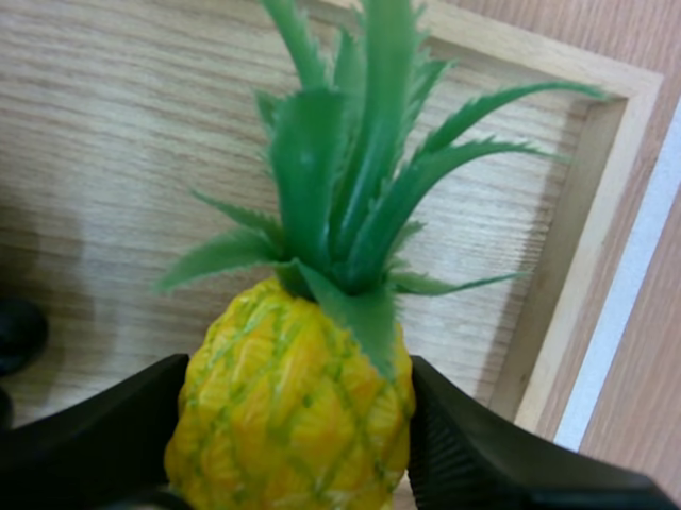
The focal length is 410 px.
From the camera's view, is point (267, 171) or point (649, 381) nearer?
point (267, 171)

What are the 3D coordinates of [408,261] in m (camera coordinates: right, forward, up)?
(0.020, 0.128, -0.001)

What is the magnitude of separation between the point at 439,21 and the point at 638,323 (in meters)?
0.131

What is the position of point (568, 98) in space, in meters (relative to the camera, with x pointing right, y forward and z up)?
(0.066, 0.120, 0.047)

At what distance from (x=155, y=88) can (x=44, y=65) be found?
28mm

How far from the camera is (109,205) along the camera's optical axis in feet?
0.379

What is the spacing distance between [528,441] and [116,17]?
134 mm

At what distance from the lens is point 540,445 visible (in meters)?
0.067

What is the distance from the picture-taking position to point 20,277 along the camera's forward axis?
11.7 cm

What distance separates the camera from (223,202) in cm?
11.9

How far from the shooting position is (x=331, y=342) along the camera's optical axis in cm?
8.5

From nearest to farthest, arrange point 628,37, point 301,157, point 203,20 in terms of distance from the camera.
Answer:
point 301,157 < point 203,20 < point 628,37

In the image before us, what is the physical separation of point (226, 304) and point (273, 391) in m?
0.053

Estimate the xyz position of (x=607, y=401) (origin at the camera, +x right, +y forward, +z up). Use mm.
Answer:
(103, 160, -56)

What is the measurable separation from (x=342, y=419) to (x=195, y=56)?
98 mm

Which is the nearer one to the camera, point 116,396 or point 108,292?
point 116,396

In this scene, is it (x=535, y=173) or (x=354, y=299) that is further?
(x=535, y=173)

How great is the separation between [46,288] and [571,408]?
0.187m

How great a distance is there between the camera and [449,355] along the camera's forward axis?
0.138 metres

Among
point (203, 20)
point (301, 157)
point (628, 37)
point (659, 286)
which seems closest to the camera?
point (301, 157)

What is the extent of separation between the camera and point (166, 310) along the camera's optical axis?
124 mm

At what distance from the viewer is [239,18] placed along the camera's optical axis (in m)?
0.108

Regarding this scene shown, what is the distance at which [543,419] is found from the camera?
15.9cm
